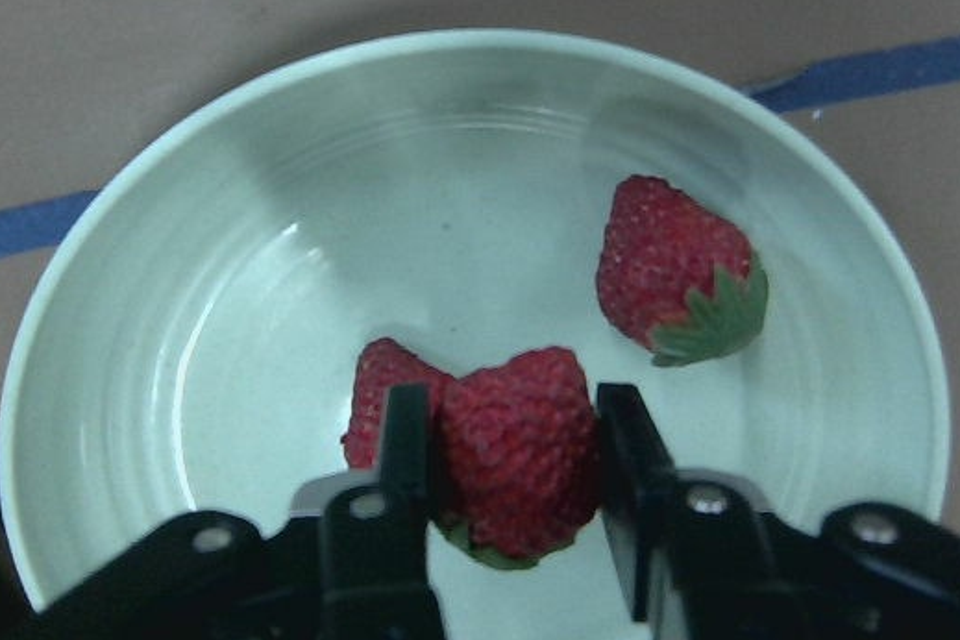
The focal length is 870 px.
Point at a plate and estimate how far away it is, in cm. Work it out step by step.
Pixel: (411, 185)
Edges: (17, 341), (901, 251)
Span in the image = sqrt((901 - 17)^2 + (341 - 251)^2) = 889 px
True span: about 17.0 cm
Distance = focal length * true span / span in the image = 870 * 17.0 / 889 = 16.6 cm
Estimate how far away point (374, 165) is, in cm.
17.4
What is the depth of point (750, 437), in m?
0.200
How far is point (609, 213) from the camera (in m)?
0.182
